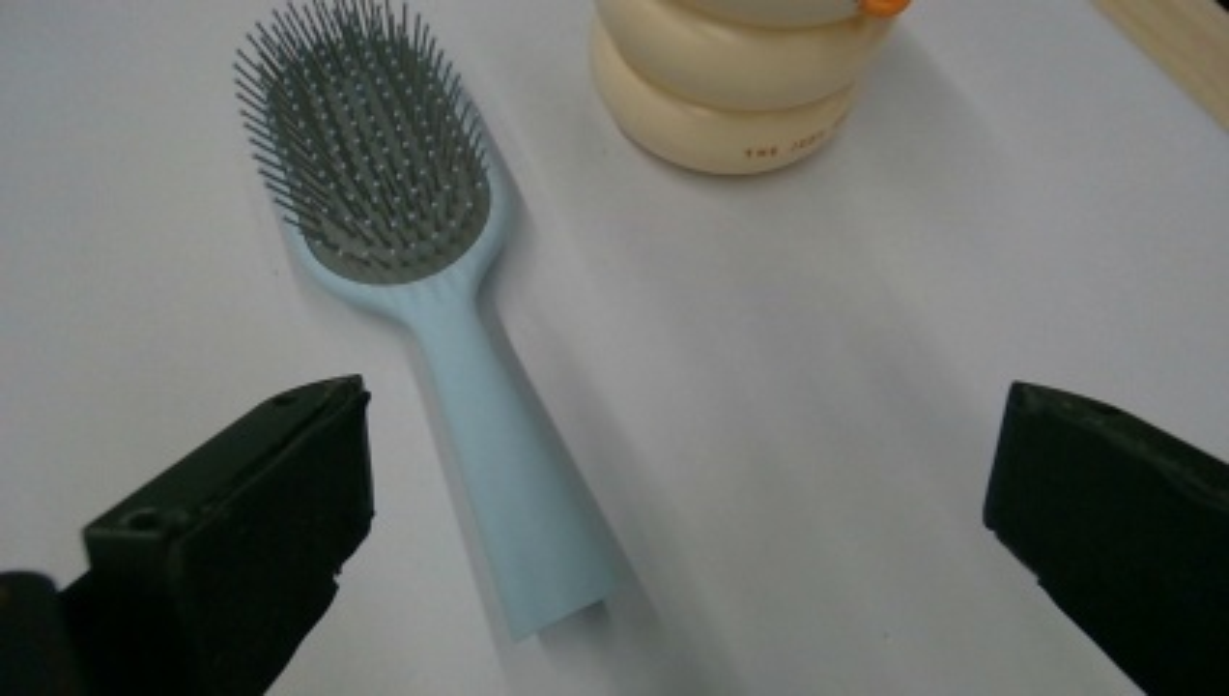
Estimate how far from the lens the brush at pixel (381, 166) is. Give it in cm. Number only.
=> 19.9
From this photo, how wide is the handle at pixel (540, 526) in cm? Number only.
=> 2.7
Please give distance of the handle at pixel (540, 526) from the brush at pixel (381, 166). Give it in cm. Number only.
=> 12.2
